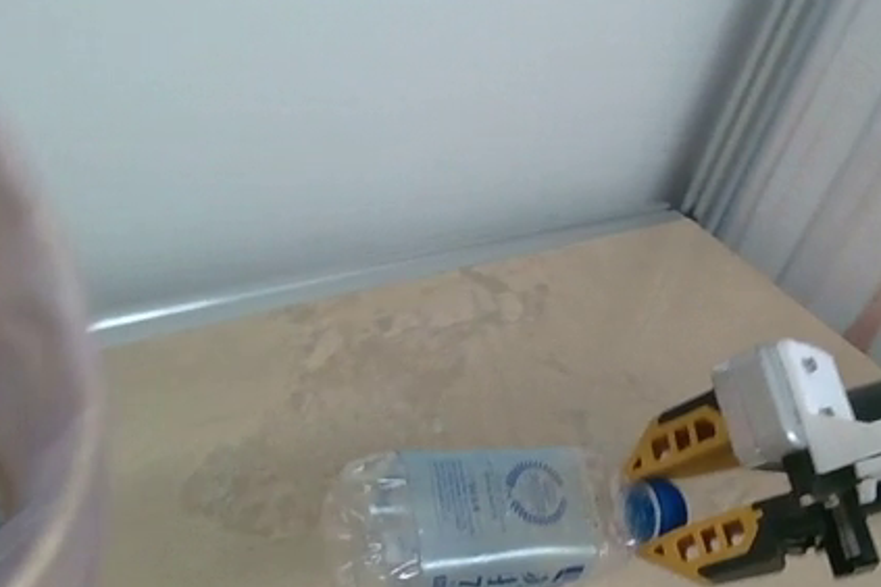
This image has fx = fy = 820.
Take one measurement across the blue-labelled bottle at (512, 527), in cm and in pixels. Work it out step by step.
Real size ≈ 15.7 cm
Endpoints: (325, 533), (681, 523)
Size in pixels = √((681 − 325)² + (533 − 523)²) = 356 px
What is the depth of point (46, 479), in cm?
12.1
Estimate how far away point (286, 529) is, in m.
0.481
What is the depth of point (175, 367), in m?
0.547
